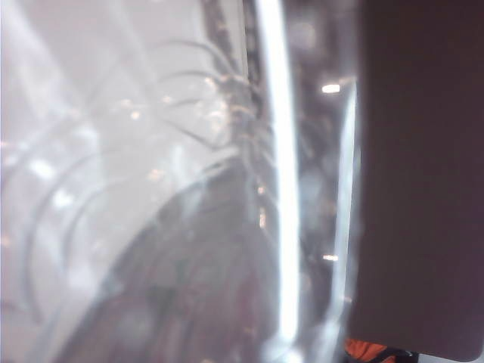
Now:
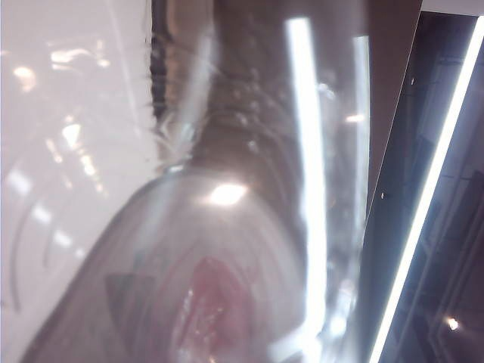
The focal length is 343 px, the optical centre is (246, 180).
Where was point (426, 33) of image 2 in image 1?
out of view
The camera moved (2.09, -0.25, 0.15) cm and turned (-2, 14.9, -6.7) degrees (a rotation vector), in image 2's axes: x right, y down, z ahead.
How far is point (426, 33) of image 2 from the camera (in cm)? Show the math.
Match in image 1: out of view, so can't triangulate
Depth by eye ~ 231.3 cm
